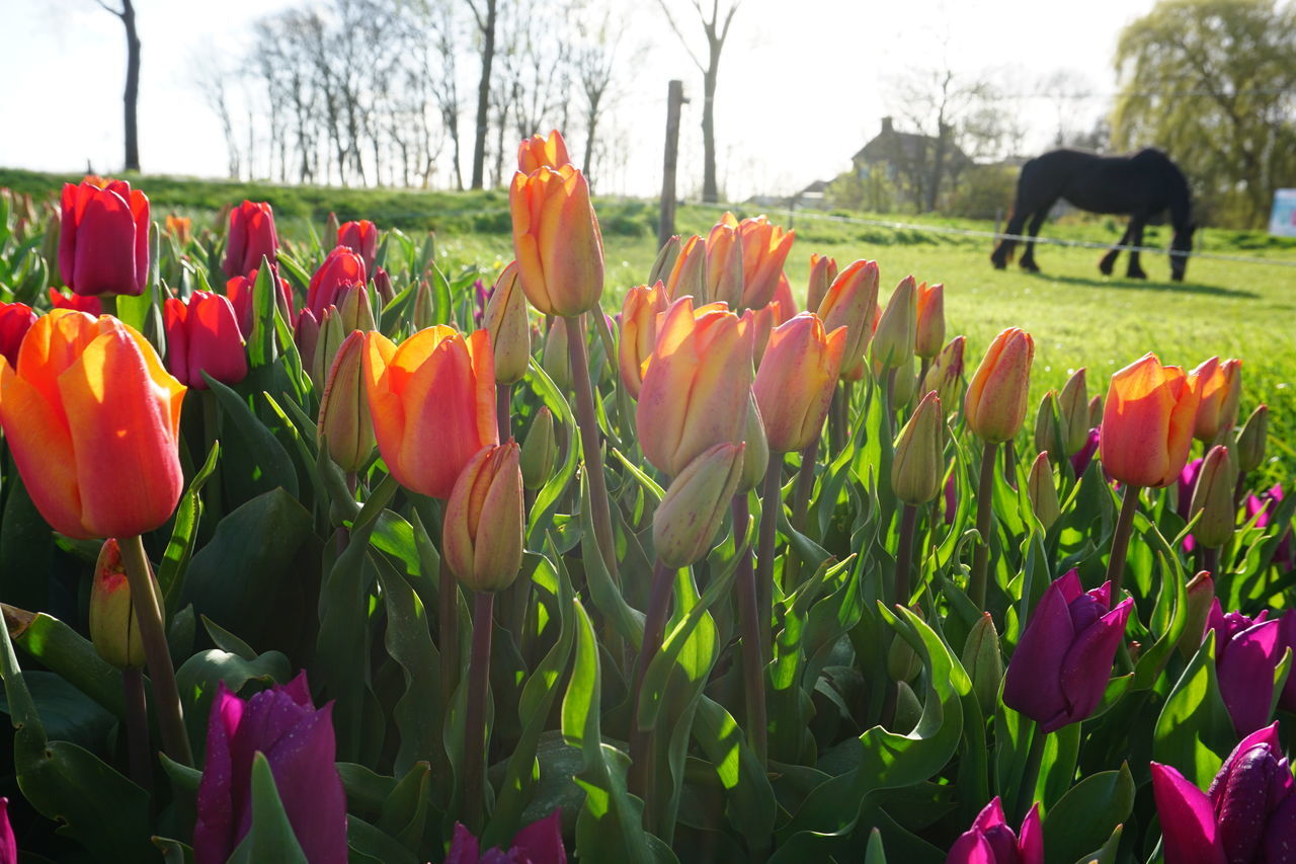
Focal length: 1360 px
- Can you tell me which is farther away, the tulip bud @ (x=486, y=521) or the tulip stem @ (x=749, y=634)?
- The tulip stem
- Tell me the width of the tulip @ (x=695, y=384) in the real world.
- 4.1 centimeters
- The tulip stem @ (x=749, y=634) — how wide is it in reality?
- 0.7 centimeters
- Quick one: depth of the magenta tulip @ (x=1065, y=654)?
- 56.6 centimeters
